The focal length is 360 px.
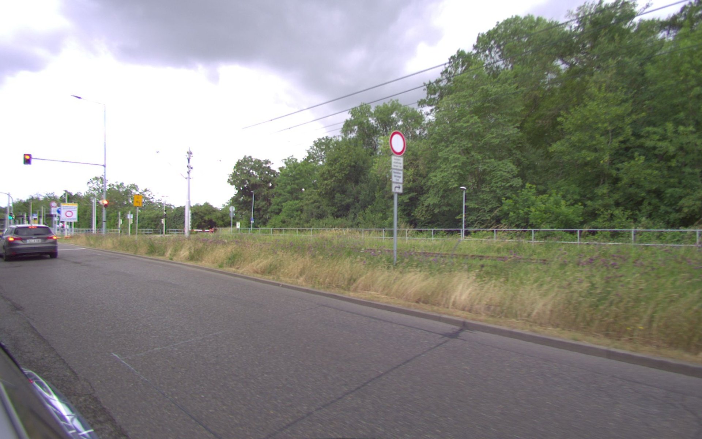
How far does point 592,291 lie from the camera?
516cm

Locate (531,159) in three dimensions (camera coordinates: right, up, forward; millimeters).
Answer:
(13929, 4272, 27364)

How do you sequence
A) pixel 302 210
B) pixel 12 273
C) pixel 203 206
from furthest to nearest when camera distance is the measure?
pixel 203 206, pixel 302 210, pixel 12 273

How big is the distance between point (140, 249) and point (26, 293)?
10.5 m

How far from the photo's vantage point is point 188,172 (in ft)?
101

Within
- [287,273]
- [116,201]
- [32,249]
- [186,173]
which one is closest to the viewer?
[287,273]

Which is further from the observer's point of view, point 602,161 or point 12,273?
point 602,161

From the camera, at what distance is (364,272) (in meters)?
7.66

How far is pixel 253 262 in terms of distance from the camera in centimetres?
1104

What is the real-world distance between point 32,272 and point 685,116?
96.0 feet

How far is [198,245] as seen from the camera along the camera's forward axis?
51.0 feet

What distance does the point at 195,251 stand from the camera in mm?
13504

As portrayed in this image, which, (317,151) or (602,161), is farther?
(317,151)

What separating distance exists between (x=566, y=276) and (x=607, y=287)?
1298 mm

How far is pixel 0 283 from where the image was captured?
9552 millimetres

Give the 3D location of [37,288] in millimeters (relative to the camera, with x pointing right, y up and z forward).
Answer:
(-7310, -1606, 8647)

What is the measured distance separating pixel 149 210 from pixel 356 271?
78.7 metres

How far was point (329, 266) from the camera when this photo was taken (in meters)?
8.42

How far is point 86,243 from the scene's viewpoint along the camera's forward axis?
25.2 m

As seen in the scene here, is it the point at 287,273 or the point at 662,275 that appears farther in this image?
the point at 287,273

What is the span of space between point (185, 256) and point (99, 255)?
6.97 meters

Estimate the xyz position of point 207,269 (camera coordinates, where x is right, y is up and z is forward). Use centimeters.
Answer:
(-416, -149, 1096)

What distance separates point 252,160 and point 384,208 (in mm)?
24308
